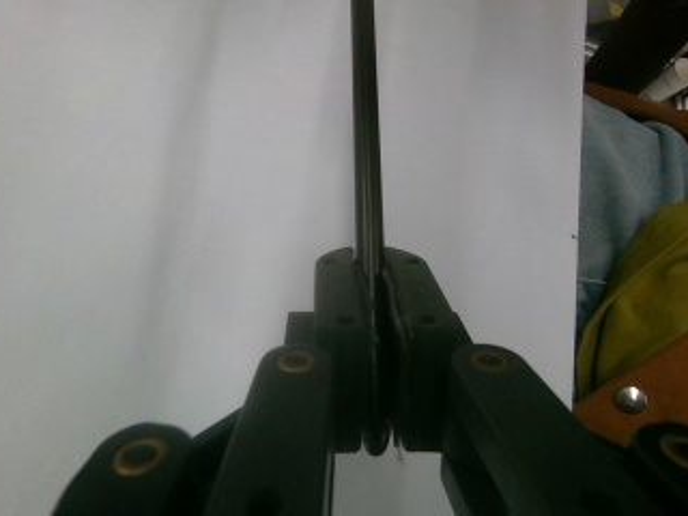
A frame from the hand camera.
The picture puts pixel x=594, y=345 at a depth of 277 mm.
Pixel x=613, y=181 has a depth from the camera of 295 mm.
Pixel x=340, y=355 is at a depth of 79 mm.
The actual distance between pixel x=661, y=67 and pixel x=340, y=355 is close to 528 mm.
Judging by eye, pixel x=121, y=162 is 166 mm from the camera.
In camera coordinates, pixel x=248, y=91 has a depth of 190 mm.
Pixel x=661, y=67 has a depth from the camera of 460 mm.
